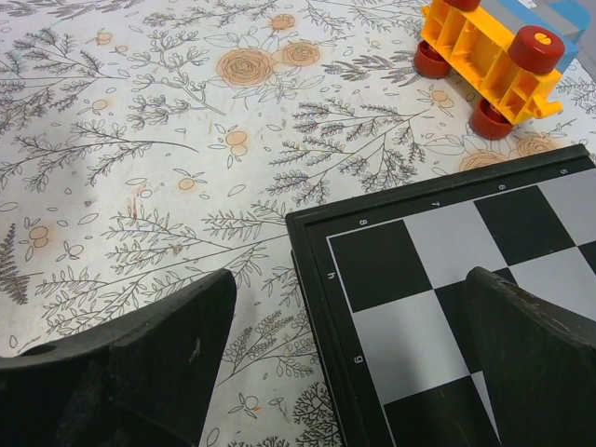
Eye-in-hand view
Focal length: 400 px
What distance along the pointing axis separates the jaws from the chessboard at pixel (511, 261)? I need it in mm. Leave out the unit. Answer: 19
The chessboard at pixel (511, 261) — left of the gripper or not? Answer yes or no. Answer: No
